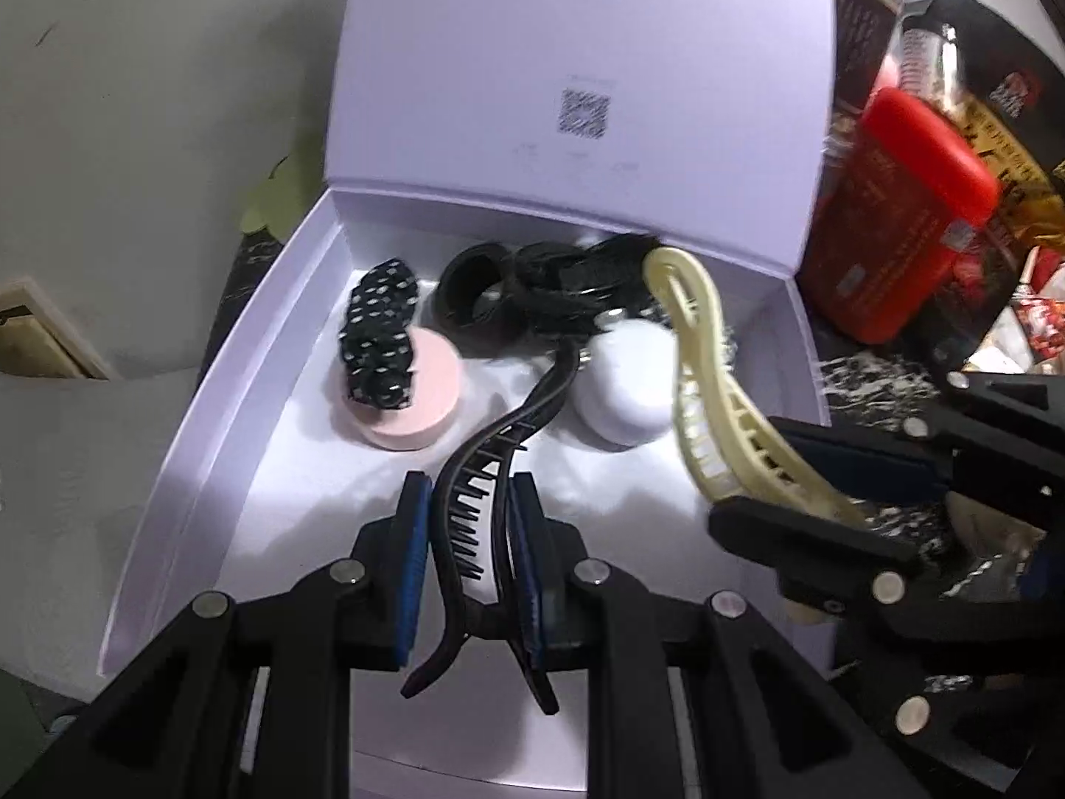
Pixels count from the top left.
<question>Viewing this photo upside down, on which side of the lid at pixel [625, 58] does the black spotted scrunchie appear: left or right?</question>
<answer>right</answer>
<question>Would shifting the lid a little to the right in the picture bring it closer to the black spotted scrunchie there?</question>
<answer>no</answer>
